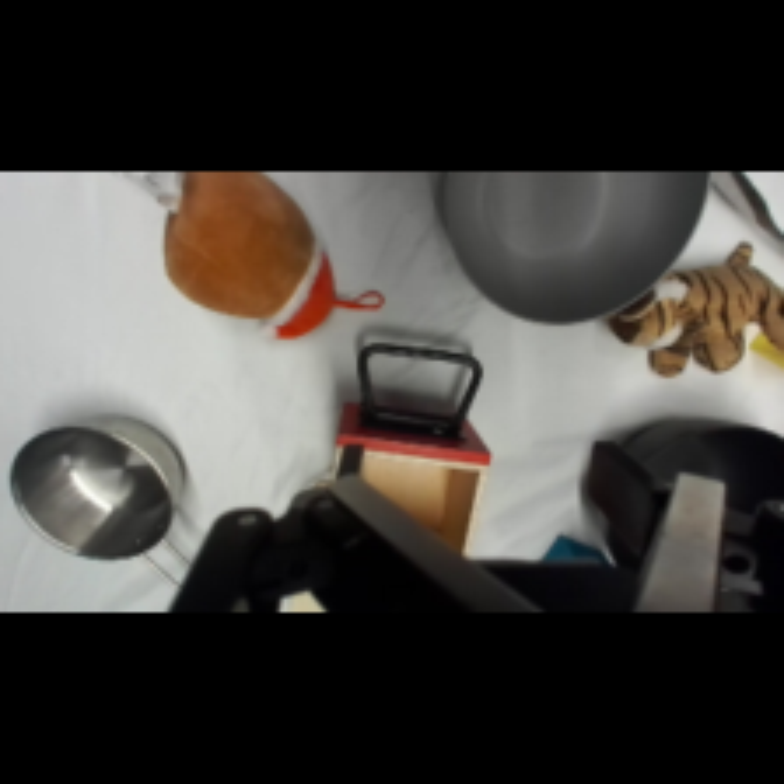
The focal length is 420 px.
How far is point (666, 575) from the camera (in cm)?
7.6
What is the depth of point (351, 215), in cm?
34.2
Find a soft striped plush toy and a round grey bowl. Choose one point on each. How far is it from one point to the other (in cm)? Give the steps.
Soft striped plush toy: pixel (705, 313), depth ≈ 32.2 cm
Round grey bowl: pixel (544, 246), depth ≈ 35.2 cm
Difference across the image ≈ 12.7 cm
Depth difference = 35.2 - 32.2 = 3.0 cm
Straight-line distance = √(difference across the image² + depth difference²) = √(12.7² + 3.0²) = 13.0 cm
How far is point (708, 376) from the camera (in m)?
0.40
